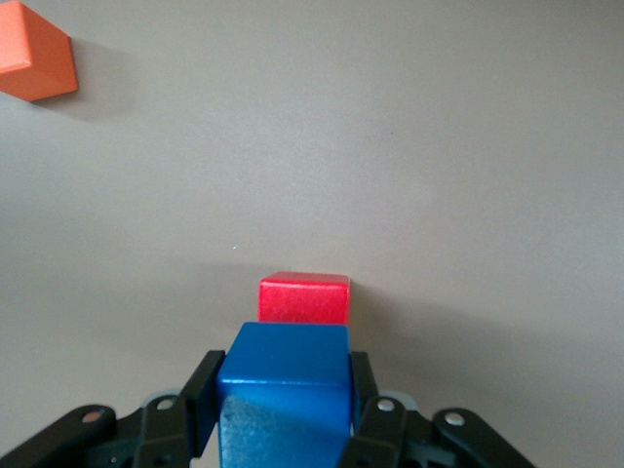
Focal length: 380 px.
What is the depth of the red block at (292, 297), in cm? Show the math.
True size ≈ 4.9 cm
Endpoints: (257, 296), (349, 300)
Size in pixels = √((349 - 257)² + (300 - 296)²) = 92 px
Distance = focal length · true size / size in pixels = 380 · 4.9 / 92 = 20.2 cm
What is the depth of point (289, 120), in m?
0.297
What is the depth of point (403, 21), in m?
0.288
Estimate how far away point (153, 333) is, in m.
0.308
